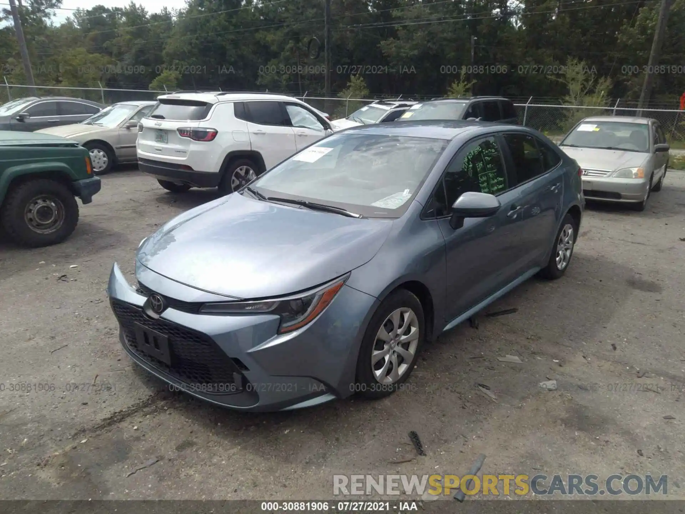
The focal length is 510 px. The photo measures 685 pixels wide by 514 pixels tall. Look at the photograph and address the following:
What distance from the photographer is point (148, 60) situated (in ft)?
189

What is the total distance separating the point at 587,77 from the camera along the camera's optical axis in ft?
106

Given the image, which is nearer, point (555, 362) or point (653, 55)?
point (555, 362)

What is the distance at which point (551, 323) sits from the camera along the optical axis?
4578 mm

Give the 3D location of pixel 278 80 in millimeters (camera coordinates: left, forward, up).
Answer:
(6025, 48719, 16692)

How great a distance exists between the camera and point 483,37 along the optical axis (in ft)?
144

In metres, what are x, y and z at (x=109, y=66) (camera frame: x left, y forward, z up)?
(22.91, 50.59, 18.70)

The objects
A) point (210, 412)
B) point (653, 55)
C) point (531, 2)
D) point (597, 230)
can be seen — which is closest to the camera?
point (210, 412)

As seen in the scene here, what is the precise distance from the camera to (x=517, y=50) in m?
43.2

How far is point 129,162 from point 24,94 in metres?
15.9

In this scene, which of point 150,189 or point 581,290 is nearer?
point 581,290

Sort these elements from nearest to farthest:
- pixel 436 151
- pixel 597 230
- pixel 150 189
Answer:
1. pixel 436 151
2. pixel 597 230
3. pixel 150 189

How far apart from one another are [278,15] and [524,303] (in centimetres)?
5200

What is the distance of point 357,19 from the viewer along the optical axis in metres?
47.7

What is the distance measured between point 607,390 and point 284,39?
5086 centimetres

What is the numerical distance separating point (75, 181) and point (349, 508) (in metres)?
5.57

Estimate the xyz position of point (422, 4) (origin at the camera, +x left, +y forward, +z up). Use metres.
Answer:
(-6.91, 44.22, 21.71)

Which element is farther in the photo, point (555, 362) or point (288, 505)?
point (555, 362)

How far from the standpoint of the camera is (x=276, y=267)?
2904 mm

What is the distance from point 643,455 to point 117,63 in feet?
207

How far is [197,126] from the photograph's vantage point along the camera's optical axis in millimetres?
7773

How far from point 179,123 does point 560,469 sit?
708 centimetres

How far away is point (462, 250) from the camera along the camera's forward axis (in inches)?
146
